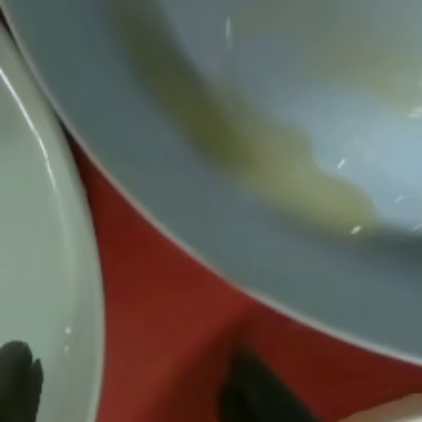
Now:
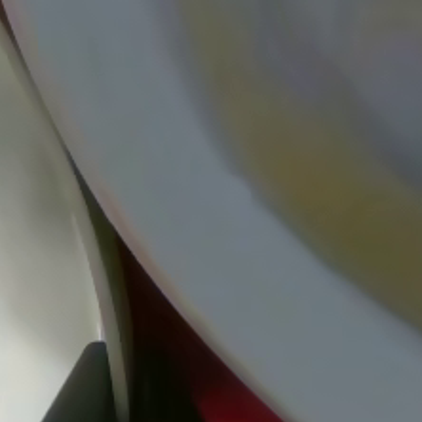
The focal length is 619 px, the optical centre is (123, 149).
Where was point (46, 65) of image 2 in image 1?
[40, 43]
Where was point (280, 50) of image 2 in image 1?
[196, 23]
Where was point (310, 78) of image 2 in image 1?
[218, 41]
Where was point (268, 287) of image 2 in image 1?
[202, 183]
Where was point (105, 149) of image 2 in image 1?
[85, 98]
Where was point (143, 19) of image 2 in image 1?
[102, 7]
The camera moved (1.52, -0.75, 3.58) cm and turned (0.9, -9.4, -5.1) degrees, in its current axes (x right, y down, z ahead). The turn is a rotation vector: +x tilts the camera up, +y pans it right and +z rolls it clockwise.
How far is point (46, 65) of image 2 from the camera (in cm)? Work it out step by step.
In image 1: (40, 43)
Lens distortion: small
With the camera's turn undone = (40, 43) rotated by (-0.9, 9.4, 5.1) degrees = (151, 51)
Parallax in x = 151 - 46 = 105 px
Pixels from centre = 151 - 123 = 28 px
Depth = (focal length * move right - pixels from centre * move ahead) / parallax = (619 * 1.52 - 28 * 3.58) / 105 = (940.88 - 100.24) / 105 = 840.64 / 105 = 8.0 cm
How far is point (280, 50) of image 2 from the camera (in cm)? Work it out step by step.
In image 1: (196, 23)
Lens distortion: small
With the camera's turn undone = (196, 23) rotated by (-0.9, 9.4, 5.1) degrees = (312, 41)
Parallax in x = 312 - 280 = 32 px
Pixels from centre = 312 - 123 = 189 px
Depth = (focal length * move right - pixels from centre * move ahead) / parallax = (619 * 1.52 - 189 * 3.58) / 32 = (940.88 - 676.62) / 32 = 264.26 / 32 = 8.3 cm
